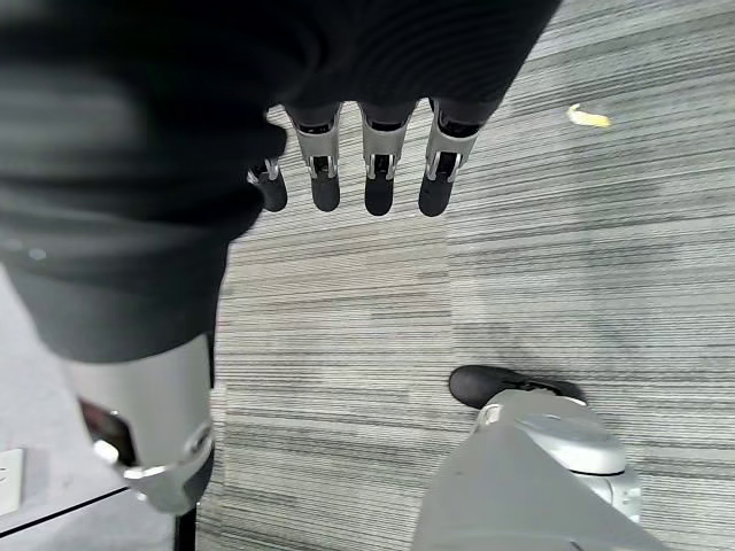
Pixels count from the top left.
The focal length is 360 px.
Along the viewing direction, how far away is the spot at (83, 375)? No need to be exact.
3 in
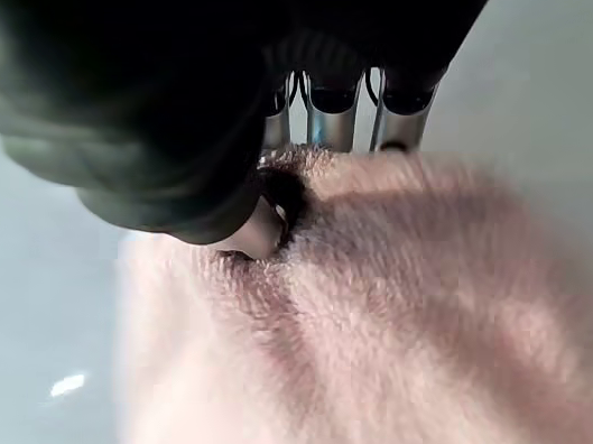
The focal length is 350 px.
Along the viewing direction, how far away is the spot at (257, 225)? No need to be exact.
4 in
